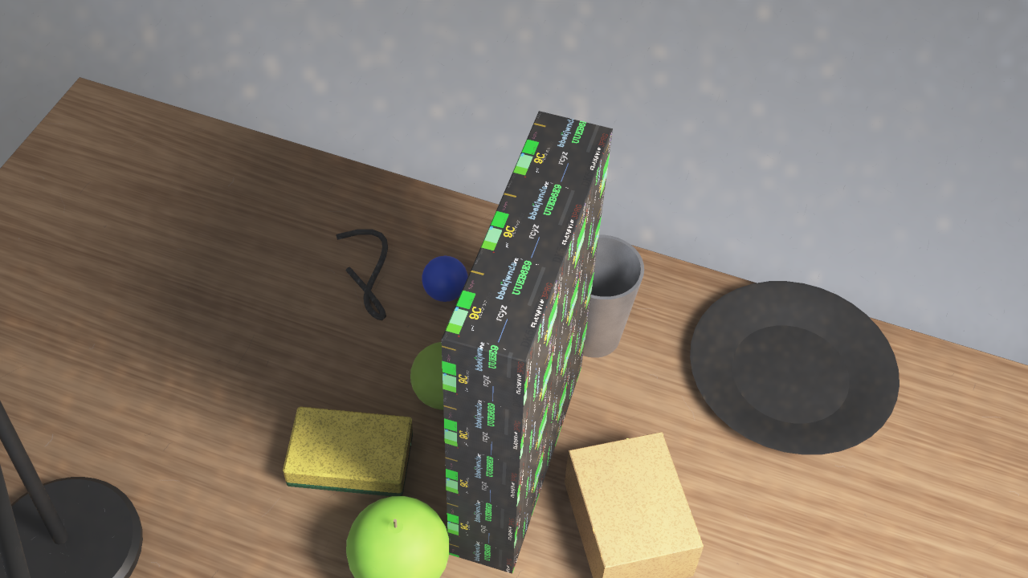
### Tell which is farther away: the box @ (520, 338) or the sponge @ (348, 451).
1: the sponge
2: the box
1: the sponge

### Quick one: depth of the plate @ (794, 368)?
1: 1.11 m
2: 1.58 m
1: 1.11 m

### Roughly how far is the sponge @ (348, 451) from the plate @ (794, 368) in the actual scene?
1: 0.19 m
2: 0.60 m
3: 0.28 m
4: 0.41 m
4: 0.41 m

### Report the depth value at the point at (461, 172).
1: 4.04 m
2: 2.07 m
2: 2.07 m

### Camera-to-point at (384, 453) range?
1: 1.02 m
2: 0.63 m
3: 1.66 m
1: 1.02 m

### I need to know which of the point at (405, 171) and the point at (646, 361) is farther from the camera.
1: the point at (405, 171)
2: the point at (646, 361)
1: the point at (405, 171)

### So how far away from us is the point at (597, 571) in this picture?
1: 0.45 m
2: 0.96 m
2: 0.96 m

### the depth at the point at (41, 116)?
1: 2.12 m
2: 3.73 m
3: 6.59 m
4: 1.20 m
1: 2.12 m

